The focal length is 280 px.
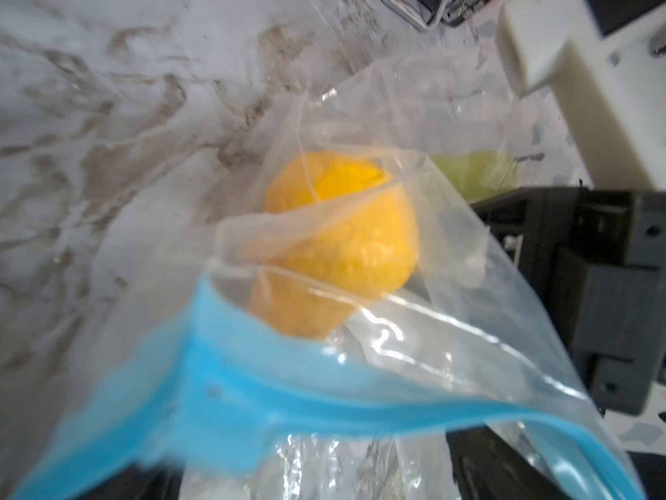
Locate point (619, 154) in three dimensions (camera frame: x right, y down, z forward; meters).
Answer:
(0.101, -0.032, 0.107)

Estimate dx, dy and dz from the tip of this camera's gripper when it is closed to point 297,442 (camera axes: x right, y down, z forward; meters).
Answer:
(-0.012, 0.035, 0.041)

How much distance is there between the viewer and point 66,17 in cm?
9.8

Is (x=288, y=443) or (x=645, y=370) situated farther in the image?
(x=288, y=443)

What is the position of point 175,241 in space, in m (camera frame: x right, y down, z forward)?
(-0.065, -0.003, 0.111)

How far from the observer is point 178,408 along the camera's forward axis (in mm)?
88

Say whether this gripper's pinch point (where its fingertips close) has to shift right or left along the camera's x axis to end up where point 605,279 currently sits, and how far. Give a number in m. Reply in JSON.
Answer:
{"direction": "right", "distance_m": 0.085}

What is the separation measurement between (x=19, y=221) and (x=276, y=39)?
156 mm

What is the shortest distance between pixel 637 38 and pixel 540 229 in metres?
0.06

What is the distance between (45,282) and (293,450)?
0.12m

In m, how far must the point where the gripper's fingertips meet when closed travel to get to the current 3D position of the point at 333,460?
0.08

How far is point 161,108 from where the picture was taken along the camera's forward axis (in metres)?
0.12

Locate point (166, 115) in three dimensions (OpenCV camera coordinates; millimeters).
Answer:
(-72, -54, 118)

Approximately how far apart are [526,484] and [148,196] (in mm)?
141

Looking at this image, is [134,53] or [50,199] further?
[134,53]

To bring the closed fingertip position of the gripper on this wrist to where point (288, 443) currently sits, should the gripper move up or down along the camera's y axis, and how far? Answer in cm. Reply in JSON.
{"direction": "down", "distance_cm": 3.3}

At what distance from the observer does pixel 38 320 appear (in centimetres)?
7.9

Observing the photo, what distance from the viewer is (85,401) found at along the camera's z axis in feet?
0.27

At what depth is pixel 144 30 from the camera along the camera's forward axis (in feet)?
0.38

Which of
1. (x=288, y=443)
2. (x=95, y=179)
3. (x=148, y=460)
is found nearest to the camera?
(x=148, y=460)

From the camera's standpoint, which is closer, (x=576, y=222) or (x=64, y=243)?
(x=64, y=243)

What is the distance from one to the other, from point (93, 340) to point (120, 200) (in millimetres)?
47

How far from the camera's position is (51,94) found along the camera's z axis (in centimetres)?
9.1

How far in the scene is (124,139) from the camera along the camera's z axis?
10.5cm

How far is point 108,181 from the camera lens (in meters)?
0.10

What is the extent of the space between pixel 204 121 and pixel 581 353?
6.61 inches

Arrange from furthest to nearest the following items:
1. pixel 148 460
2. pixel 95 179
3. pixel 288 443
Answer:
pixel 288 443 > pixel 95 179 > pixel 148 460
